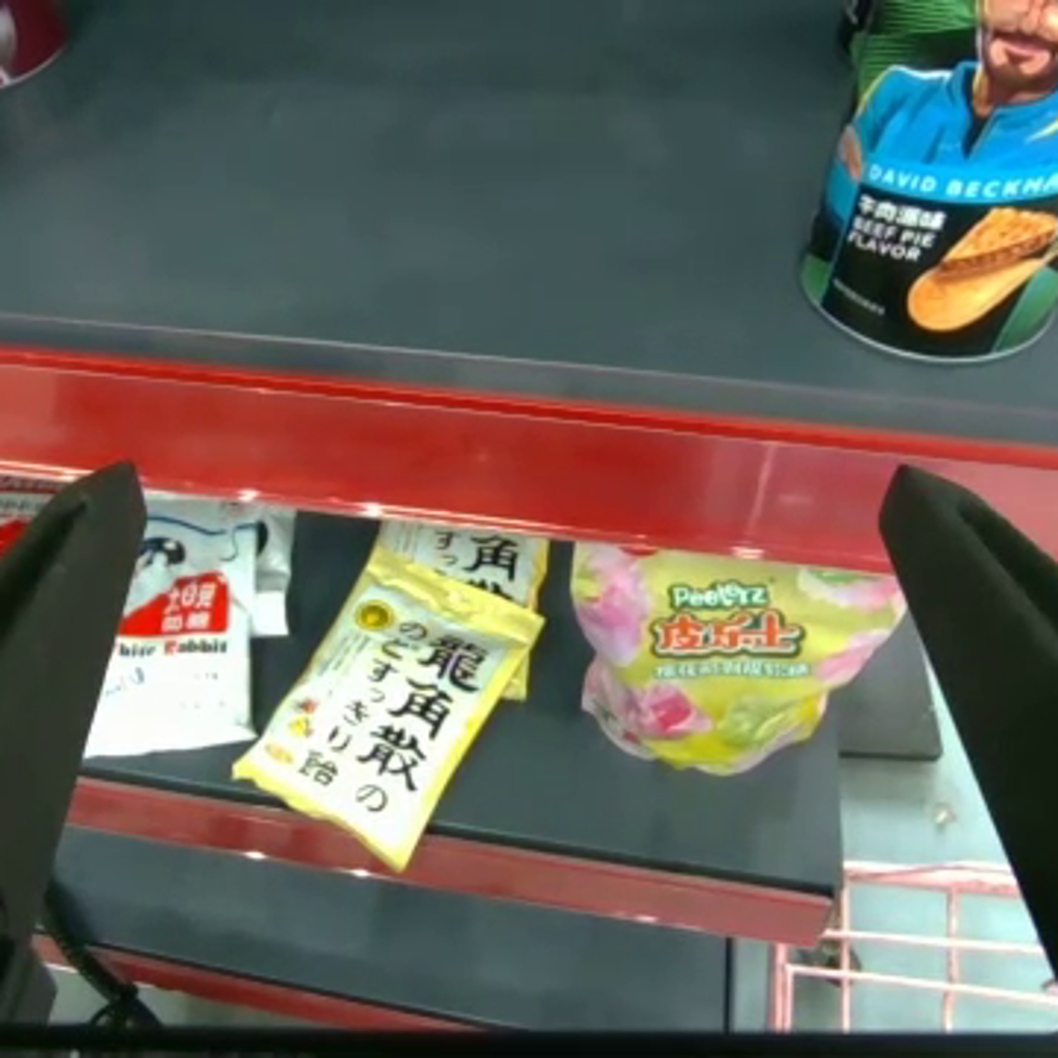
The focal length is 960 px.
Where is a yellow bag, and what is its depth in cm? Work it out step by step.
Pixel: (392, 692)
Edge pixels: (319, 815), (457, 582)
Apparent size = √((457 - 319)² + (815 - 582)²) = 271 px
Real size ≈ 18.7 cm
Distance = focal length × real size / apparent size = 960 × 18.7 / 271 = 66.2 cm
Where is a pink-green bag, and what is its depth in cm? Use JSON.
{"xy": [733, 636], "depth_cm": 53.3}
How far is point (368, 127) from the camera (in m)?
0.331
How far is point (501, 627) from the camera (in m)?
0.682
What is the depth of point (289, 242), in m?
0.293
